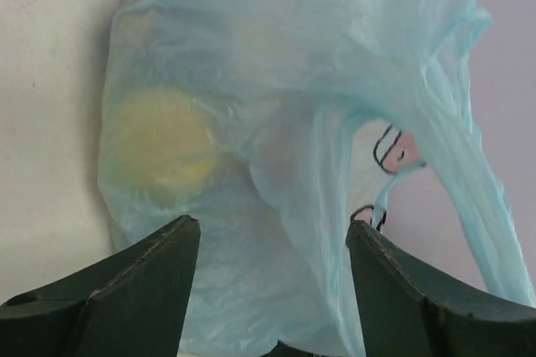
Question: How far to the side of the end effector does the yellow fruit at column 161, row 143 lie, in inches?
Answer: left by 3.0in

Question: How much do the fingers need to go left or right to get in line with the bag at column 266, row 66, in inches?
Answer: left by 0.3in

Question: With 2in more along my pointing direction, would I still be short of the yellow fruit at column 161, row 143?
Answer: yes

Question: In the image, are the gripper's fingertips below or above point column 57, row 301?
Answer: above

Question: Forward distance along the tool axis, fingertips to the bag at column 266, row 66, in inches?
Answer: 4.5in

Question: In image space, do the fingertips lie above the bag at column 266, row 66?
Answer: no

